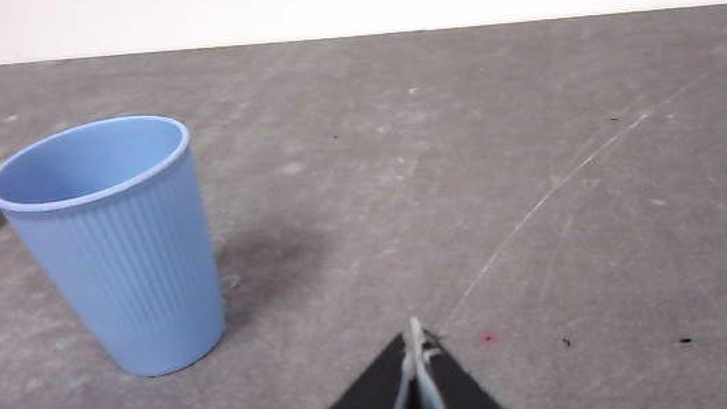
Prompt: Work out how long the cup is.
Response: ~125 millimeters

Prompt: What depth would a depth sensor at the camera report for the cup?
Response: ~245 millimeters

